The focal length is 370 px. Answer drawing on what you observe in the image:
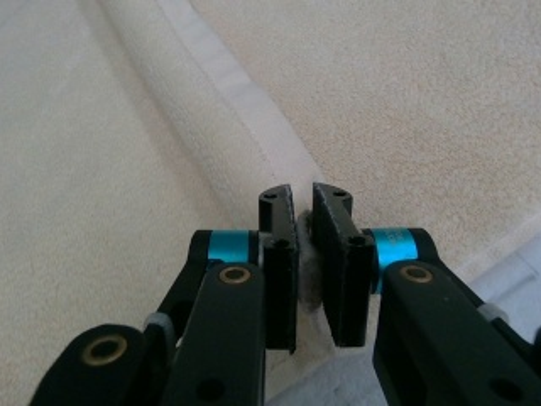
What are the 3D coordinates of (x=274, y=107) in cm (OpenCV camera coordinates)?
(0.2, -4.2, 16.0)

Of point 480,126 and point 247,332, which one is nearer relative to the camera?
point 247,332

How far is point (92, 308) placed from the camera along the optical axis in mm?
129

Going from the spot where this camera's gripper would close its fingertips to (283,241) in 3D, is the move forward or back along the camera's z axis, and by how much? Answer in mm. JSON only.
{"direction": "back", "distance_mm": 31}

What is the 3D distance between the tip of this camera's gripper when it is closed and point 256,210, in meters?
0.014

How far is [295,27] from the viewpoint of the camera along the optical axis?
185 millimetres

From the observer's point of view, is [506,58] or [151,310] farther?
[506,58]

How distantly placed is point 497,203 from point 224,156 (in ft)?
0.318

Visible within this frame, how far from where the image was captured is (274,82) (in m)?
0.169

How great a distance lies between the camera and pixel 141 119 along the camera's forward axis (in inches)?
6.69

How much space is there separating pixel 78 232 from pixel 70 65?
0.354 ft

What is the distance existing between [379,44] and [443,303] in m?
0.144

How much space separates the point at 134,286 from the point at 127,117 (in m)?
0.084

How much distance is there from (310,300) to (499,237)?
0.070 meters

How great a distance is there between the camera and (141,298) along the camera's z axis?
12.8 cm

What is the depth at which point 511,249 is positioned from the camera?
0.118 meters

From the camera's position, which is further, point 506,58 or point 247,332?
point 506,58

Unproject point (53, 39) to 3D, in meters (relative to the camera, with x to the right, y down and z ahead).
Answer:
(-0.128, -0.096, 0.213)

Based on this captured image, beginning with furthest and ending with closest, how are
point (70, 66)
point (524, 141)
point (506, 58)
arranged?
1. point (70, 66)
2. point (506, 58)
3. point (524, 141)

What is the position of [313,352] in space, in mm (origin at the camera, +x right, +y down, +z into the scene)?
(11, 37, 92)

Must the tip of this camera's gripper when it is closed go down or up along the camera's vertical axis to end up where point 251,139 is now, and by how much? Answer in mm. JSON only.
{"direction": "up", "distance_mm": 31}

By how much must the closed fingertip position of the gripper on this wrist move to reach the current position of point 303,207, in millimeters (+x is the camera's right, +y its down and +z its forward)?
(4, -5, 6)

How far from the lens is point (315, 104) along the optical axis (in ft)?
0.522

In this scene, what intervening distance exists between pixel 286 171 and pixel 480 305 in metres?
0.077

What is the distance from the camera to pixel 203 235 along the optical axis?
86 mm

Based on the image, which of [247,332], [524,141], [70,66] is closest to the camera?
[247,332]

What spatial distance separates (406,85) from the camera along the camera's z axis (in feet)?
0.515
